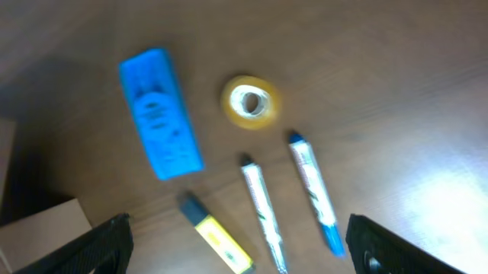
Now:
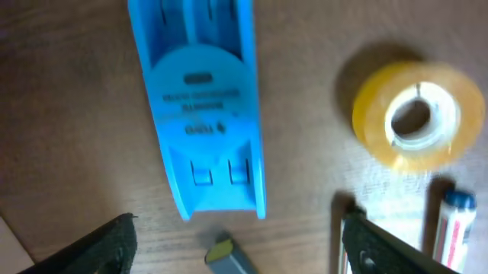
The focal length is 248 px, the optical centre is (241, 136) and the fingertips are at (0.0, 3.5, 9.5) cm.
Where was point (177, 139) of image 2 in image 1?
[148, 133]
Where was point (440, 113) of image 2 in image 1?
[260, 97]
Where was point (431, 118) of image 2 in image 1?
[258, 100]
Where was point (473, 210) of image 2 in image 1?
[303, 142]
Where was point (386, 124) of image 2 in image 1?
[234, 107]
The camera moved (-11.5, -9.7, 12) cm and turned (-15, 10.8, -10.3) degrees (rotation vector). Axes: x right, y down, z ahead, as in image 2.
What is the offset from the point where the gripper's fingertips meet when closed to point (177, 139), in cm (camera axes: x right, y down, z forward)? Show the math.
Same point in image 1: (148, 133)
Lens distortion: small
Corrected for the turn = (148, 133) rotated by (15, -10.8, 10.3) degrees = (92, 39)
Shift in y = 39 − 139 = -100 px
Pixels from centre = 39 − 136 = -97 px
Depth = (focal length × move down − pixels from centre × move ahead) / shift = (248 × (-9.7) − (-97) × 12) / (-100) = (-2405.6 − (-1164)) / (-100) = -1241.6 / (-100) = 12.4 cm
Right of the camera = (x − centre x) × depth / focal length = (177 − 241) × 12.4 / 248 = -3.2 cm
Down from the camera = (y − centre y) × depth / focal length = (139 − 136) × 12.4 / 248 = 0.2 cm
From the fingertips = (right, down, depth) − fingertips = (-3.2, 0.2, 12.4) − (0.0, 3.5, 9.5) = (-3.2, -3.3, 2.9) cm
Is that point where the fingertips would close? no
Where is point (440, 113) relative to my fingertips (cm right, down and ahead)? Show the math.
Same point in image 1: (260, 97)
Lens distortion: small
Corrected for the turn = (260, 97) rotated by (15, -10.8, 10.3) degrees = (226, 26)
Shift in x = 226 − 440 = -214 px
Pixels from centre = 226 − 241 = -15 px
Depth = (focal length × move right − pixels from centre × move ahead) / shift = (248 × (-11.5) − (-15) × 12) / (-214) = (-2852 − (-180)) / (-214) = -2672 / (-214) = 12.5 cm
Right of the camera = (x − centre x) × depth / focal length = (440 − 241) × 12.5 / 248 = 10.0 cm
Down from the camera = (y − centre y) × depth / focal length = (113 − 136) × 12.5 / 248 = -1.2 cm
From the fingertips = (right, down, depth) − fingertips = (10.0, -1.2, 12.5) − (0.0, 3.5, 9.5) = (10.0, -4.7, 3.0) cm
Is that point where the fingertips would close? no
